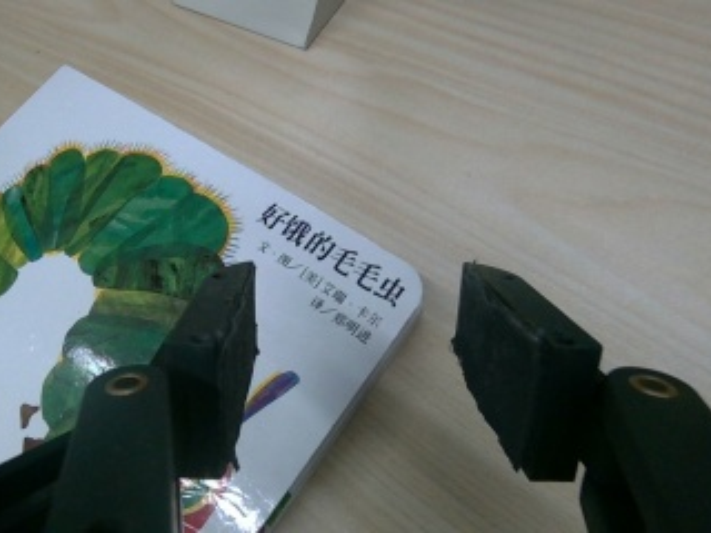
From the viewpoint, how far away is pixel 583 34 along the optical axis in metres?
0.195

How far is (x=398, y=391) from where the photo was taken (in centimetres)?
15.0

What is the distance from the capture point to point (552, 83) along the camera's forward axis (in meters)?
0.188

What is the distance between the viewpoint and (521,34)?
19.8cm

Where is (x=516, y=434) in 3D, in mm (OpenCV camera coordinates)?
(25, 26, 78)

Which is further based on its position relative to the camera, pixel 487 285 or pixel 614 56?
pixel 614 56

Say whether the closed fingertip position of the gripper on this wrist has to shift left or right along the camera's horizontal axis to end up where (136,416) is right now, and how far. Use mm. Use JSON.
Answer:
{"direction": "left", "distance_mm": 27}

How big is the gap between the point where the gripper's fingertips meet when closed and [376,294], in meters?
0.032

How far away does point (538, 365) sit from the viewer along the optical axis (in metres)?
0.072

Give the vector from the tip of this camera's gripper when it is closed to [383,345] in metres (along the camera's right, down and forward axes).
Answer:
(0.008, 0.016, 0.025)

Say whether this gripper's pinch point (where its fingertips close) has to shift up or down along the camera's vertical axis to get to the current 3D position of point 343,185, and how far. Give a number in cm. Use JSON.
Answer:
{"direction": "up", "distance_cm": 3.7}

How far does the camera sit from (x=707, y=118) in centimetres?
17.6

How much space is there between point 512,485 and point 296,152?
134 millimetres

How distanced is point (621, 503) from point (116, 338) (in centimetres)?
13.3

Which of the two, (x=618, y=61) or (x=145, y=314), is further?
(x=618, y=61)

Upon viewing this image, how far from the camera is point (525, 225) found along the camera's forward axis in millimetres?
167

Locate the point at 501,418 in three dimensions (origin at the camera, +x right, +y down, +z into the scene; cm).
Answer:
(2.4, 2.6, 8.4)

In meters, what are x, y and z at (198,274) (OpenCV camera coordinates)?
(-0.050, 0.002, 0.151)

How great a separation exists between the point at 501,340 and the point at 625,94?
145mm

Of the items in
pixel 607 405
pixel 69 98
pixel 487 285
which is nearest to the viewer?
pixel 607 405

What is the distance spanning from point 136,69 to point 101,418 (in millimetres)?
204

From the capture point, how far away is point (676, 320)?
15.1 cm

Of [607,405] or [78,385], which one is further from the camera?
[78,385]

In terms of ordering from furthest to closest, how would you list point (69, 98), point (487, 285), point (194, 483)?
point (69, 98) > point (194, 483) > point (487, 285)

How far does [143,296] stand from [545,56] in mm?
173

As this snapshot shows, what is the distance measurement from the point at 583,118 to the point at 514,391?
0.452ft

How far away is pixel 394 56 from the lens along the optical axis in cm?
20.1
